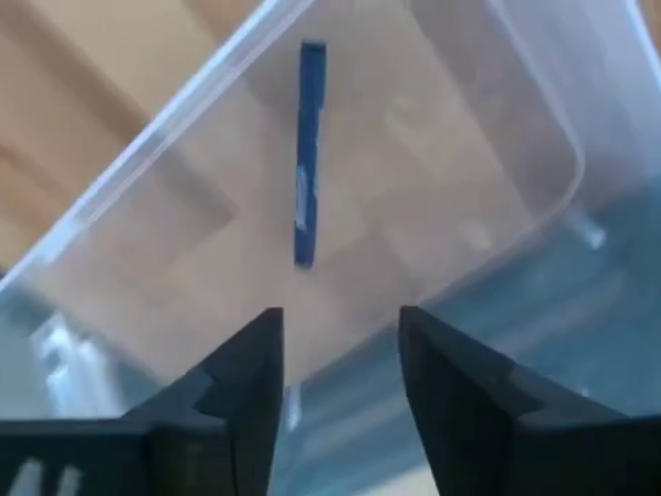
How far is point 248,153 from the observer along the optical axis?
15.6 cm

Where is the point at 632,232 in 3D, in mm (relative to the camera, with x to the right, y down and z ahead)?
(116, -6, 177)

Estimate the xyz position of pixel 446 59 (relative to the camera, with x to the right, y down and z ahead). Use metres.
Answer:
(0.037, -0.061, 0.146)

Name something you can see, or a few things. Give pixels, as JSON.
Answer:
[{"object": "clear bin", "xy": [77, 234]}]

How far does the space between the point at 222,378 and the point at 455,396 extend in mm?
39

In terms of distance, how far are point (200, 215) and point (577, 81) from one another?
141 millimetres

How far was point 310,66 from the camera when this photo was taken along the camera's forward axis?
142 millimetres

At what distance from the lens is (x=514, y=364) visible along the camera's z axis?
3.00 inches

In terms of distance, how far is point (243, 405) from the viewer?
6.3 cm

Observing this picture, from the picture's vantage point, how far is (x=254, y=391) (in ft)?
0.226

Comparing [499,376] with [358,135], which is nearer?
[499,376]

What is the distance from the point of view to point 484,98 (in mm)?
154

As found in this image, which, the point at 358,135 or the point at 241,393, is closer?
the point at 241,393

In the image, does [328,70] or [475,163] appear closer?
[328,70]

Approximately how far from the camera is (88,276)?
0.178 meters

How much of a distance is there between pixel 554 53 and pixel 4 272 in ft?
0.721

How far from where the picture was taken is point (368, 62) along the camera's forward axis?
0.144 m

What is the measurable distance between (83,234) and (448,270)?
0.490 ft
